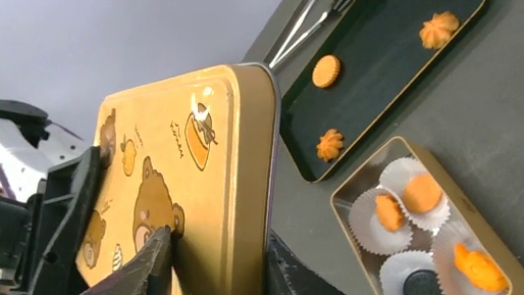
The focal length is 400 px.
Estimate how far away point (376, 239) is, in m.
0.453
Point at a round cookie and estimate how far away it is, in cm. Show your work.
Position in the image: (328, 66)
Endpoints: (318, 87), (334, 56)
Apparent span = √((334 − 318)² + (87 − 56)²) = 35 px
True span ≈ 4.9 cm
Distance = focal length × true span / apparent span = 400 × 4.9 / 35 = 56.0 cm
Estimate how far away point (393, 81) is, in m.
0.503
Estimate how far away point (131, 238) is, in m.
0.182
